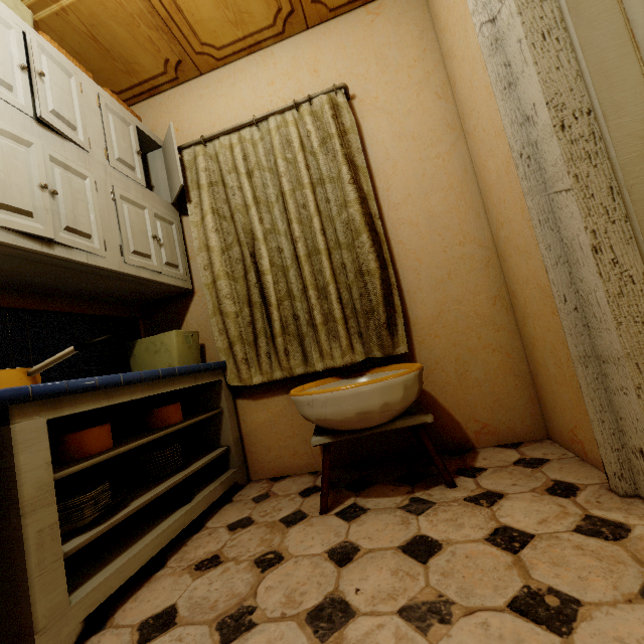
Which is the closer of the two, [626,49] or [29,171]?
[626,49]

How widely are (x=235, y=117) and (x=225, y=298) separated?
1.33 metres

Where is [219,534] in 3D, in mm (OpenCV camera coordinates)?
(-475, 991, 1499)

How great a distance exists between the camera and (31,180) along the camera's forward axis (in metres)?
1.31

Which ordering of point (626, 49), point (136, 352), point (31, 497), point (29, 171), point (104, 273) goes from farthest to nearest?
point (136, 352)
point (104, 273)
point (29, 171)
point (626, 49)
point (31, 497)

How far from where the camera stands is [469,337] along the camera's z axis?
1.90m

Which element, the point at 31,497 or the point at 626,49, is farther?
the point at 626,49

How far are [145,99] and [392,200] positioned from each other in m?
2.10

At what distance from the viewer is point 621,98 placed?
3.42 ft

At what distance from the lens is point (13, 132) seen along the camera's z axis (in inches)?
50.1

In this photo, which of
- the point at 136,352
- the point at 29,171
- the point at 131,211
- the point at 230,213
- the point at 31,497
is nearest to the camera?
the point at 31,497

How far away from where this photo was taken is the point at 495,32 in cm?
130

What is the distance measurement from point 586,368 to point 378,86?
6.67 feet

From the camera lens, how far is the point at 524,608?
79 centimetres

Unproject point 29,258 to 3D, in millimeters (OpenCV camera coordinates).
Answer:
(-1194, -261, 1315)

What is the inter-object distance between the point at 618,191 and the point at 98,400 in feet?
6.44

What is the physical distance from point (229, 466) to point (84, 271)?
54.1 inches

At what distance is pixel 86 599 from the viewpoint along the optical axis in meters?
1.02

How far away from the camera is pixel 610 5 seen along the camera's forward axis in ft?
3.49

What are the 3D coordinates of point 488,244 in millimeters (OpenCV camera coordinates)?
(987, -462, 1908)

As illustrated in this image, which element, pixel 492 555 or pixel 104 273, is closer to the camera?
pixel 492 555

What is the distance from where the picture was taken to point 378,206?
2.06 meters

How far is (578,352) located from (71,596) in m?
1.91
